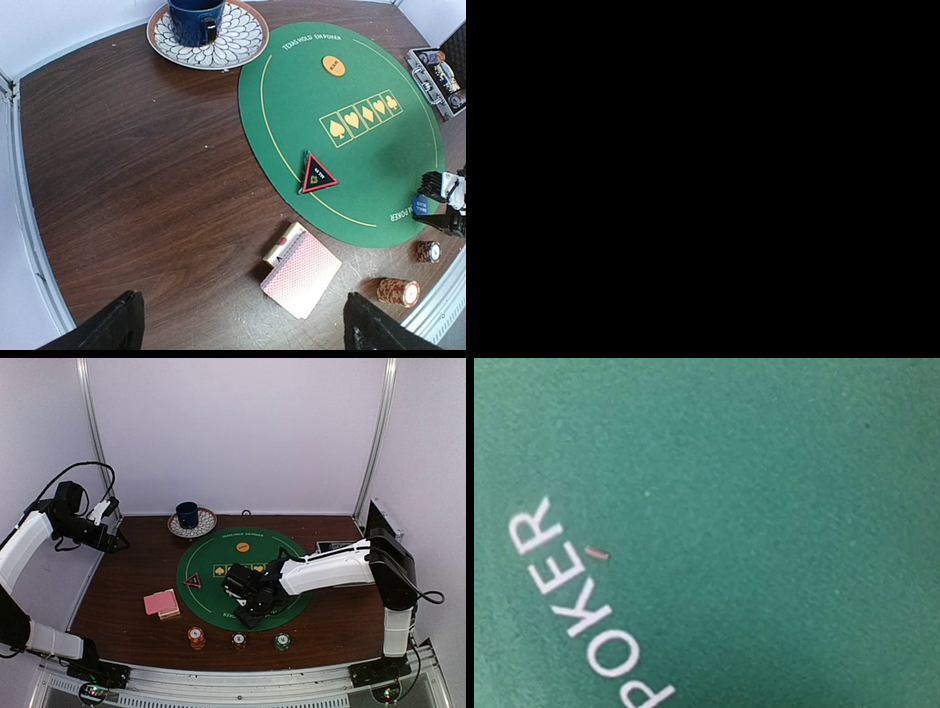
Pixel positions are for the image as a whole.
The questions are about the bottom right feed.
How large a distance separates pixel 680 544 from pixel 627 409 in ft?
0.09

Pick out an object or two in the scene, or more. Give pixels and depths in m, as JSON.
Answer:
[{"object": "green felt mat", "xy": [828, 470], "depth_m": 0.087}]

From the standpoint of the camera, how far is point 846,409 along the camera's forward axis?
86 mm

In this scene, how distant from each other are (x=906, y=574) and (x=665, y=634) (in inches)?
1.93

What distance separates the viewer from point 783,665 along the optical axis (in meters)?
0.09

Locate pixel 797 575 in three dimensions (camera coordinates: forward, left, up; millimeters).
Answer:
(88, -17, -8)

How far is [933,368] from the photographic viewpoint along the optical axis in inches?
3.34

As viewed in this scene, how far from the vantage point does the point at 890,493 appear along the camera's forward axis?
87 mm

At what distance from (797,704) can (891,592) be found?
29mm

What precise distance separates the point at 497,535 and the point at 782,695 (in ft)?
0.21

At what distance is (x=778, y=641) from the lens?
0.293ft

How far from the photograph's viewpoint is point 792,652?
3.53 inches

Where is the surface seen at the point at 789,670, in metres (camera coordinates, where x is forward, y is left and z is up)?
(0.090, -0.016, -0.027)

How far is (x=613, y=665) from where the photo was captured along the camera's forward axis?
0.295 ft

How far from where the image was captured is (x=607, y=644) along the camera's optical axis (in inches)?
3.53
